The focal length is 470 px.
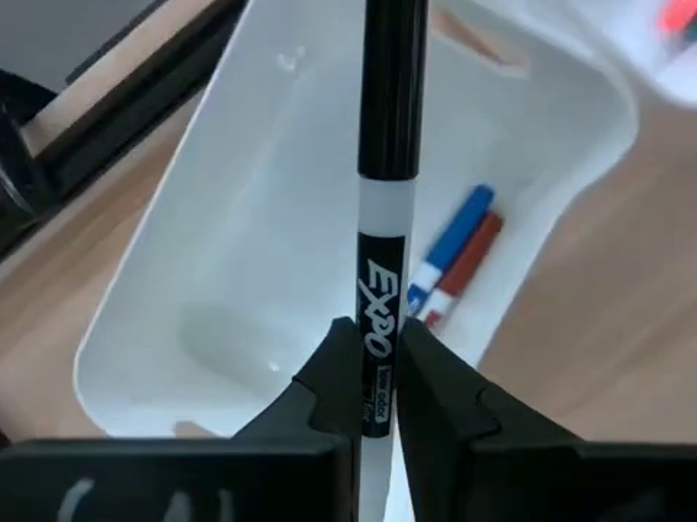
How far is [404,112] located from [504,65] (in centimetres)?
17.0

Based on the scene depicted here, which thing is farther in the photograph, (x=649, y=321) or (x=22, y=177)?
(x=649, y=321)

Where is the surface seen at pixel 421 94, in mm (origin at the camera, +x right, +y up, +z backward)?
(13, 29, -82)

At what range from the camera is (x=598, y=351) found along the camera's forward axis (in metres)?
0.24

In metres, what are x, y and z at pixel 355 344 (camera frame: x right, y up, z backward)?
(0.001, -0.016, -0.091)

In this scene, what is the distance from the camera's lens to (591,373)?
245 millimetres

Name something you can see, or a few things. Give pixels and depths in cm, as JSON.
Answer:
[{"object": "red marker", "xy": [466, 266], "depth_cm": 23.1}, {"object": "blue marker", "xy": [455, 239], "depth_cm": 22.8}, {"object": "black marker", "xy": [385, 218], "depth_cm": 8.6}]

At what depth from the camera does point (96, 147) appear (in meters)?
0.22

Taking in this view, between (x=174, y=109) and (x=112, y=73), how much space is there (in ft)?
0.11

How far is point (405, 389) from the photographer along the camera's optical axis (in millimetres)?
84

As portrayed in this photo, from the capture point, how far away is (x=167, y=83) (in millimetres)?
220

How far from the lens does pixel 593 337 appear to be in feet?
0.80

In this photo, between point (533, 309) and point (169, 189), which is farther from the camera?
point (533, 309)

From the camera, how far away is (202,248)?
0.762ft

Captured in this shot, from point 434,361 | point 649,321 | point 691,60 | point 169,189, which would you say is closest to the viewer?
point 434,361

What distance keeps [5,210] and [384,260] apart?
21.6 centimetres

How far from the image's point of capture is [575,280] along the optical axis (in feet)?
0.79

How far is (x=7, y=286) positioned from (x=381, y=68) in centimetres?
25.0
